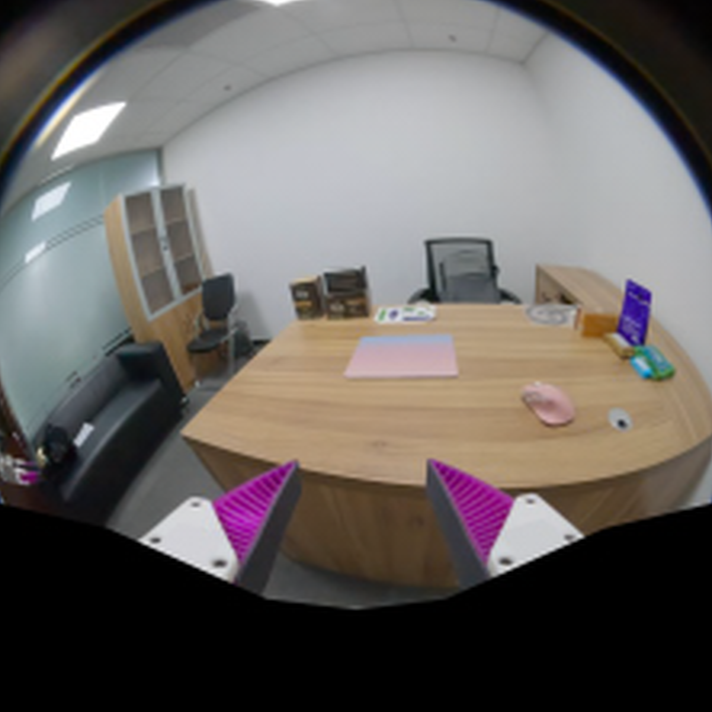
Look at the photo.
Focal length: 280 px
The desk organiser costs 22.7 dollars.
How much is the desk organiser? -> 22.7 dollars
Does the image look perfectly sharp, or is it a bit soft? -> It looks a bit soft, with fine details blurred.
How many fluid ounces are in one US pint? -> One US pint is 16 US fluid ounces.
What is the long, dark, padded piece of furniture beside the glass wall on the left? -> It is a black sofa.
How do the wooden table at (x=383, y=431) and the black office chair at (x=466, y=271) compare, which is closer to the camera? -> wooden table
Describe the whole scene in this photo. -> This is an office with white walls and a large wooden desk holding a few small items. A mesh-backed chair sits behind the desk, and a dark sofa and a tall cabinet are on the left. Two gripper fingers with purple ridged insides show at the bottom.
